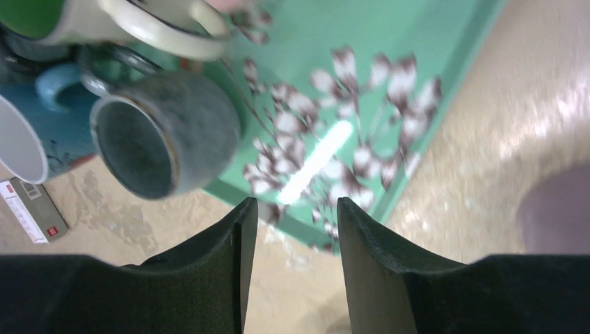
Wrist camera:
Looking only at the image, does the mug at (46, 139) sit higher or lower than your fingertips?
Higher

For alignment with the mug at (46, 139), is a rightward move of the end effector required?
Nope

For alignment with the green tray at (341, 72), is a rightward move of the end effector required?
Yep

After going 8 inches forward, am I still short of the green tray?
Nope

